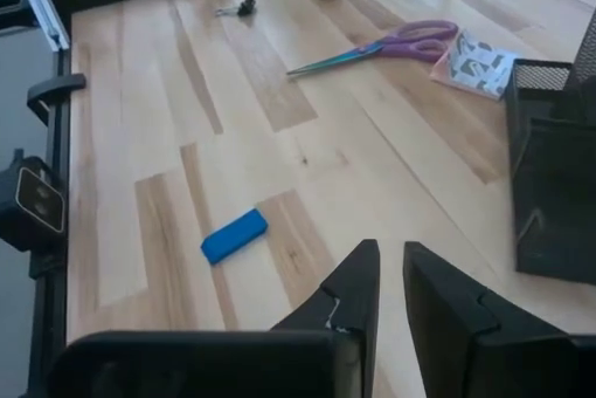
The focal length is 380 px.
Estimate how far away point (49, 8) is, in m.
0.488
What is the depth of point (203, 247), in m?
0.281
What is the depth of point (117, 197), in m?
0.323
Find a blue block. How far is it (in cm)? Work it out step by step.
Pixel: (228, 239)
Edge pixels: (204, 255), (262, 217)
Size in the image = √((262 − 204)² + (255 − 217)²) = 69 px
Real size ≈ 5.0 cm
Depth = focal length × real size / size in the image = 380 × 5.0 / 69 = 27.5 cm
